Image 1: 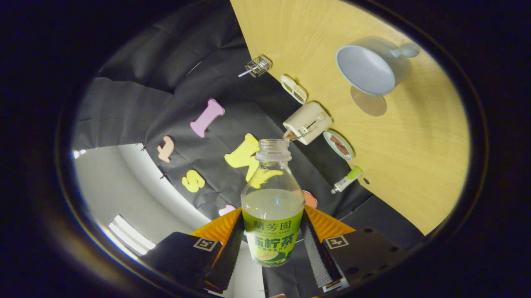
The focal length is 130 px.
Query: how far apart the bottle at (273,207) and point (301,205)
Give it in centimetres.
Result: 2.8
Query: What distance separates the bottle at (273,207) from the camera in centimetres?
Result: 9.7
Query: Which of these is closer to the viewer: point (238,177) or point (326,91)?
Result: point (326,91)
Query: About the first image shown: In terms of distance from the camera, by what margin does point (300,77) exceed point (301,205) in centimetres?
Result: 35.5
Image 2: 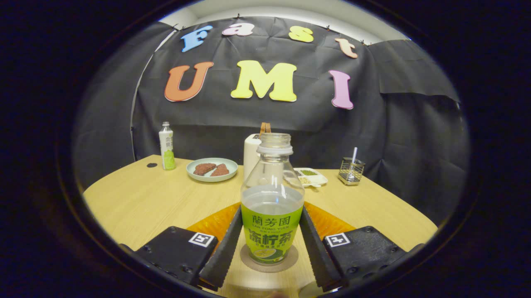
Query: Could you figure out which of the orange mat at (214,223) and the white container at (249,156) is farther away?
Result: white container
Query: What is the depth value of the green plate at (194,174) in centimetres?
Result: 36.7
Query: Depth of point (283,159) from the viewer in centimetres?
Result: 11.7
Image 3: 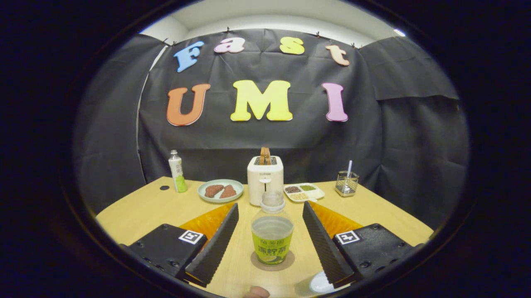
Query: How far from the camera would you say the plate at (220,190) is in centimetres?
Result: 53.1
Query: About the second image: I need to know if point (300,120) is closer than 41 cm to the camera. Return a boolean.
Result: false
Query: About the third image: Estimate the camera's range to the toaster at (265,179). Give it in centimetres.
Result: 42.9
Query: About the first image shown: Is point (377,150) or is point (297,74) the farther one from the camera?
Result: point (297,74)
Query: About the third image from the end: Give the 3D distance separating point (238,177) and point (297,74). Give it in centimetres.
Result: 78.8
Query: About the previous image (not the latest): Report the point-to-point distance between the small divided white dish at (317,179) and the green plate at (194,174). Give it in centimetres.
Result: 42.5
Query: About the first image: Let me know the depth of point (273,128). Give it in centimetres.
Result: 78.5
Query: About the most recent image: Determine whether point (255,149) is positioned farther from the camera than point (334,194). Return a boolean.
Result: true
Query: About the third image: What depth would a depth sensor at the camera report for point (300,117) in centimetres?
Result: 70.6
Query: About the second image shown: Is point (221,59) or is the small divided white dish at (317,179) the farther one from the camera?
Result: point (221,59)
